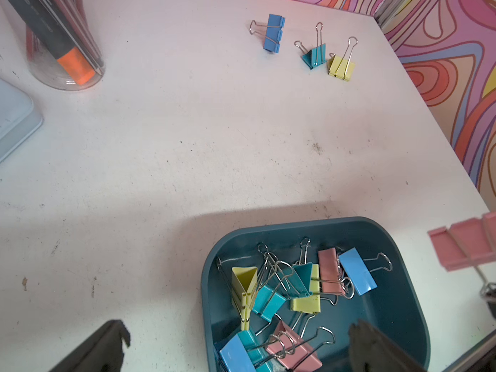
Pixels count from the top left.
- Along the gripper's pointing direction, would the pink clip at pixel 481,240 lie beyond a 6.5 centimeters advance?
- yes
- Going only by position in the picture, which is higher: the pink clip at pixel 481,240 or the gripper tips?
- the pink clip at pixel 481,240
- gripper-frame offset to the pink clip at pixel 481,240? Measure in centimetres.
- 18.9 centimeters right; 2.1 centimeters down; 8.9 centimeters forward
